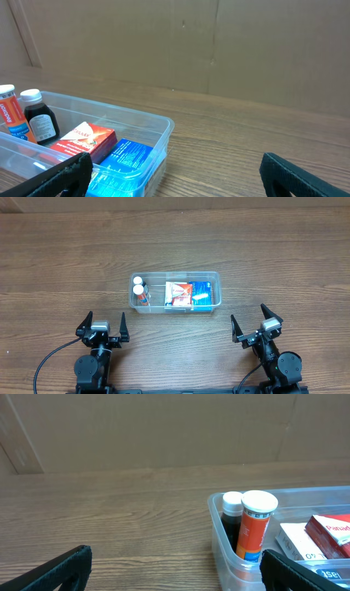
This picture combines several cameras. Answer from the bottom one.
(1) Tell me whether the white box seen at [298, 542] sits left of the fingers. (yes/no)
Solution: No
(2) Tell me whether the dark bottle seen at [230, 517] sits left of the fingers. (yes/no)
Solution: No
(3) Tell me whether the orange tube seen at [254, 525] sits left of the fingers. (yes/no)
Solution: No
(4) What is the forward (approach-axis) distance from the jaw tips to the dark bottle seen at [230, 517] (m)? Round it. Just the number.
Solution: 0.12
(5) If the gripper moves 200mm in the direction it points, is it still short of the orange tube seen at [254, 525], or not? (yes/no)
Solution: No
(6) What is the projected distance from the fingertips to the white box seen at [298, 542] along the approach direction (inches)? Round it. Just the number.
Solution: 5
